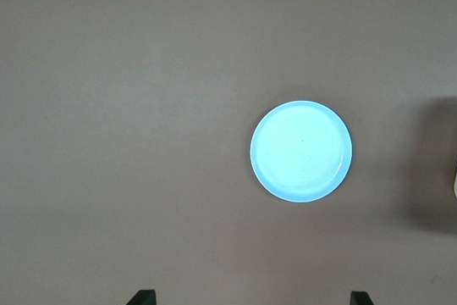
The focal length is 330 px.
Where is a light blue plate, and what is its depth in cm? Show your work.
Position in the image: (301, 141)
Edges: (250, 151), (351, 151)
Size in pixels = 351 - 250 = 101 px
True size: about 18.6 cm
Depth = focal length * true size / size in pixels = 330 * 18.6 / 101 = 60.8 cm
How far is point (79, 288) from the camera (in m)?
0.676
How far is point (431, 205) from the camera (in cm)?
63.3
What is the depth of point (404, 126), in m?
0.609
